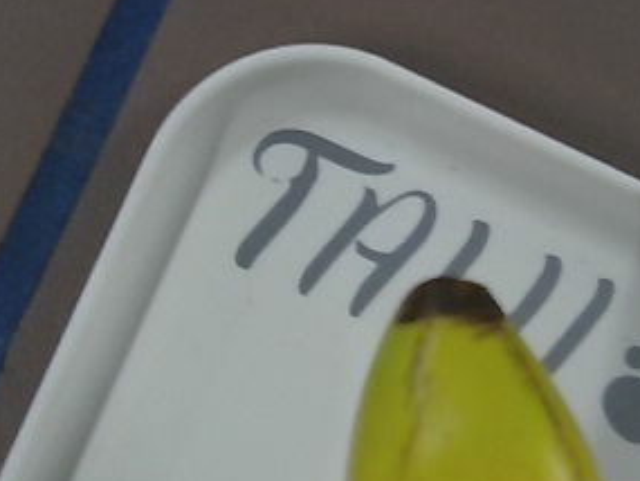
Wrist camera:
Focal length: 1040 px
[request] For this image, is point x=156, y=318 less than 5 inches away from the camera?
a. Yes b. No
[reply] b
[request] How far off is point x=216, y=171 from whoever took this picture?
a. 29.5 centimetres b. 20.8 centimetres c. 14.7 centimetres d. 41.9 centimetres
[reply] b
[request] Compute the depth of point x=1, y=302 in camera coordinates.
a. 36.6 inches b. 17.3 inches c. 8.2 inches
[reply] c
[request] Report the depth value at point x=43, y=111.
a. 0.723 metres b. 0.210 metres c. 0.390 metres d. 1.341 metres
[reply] b
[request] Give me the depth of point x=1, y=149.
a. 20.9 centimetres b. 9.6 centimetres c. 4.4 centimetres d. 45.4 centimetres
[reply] a
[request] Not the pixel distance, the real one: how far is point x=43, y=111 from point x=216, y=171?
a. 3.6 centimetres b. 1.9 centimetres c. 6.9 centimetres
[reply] a
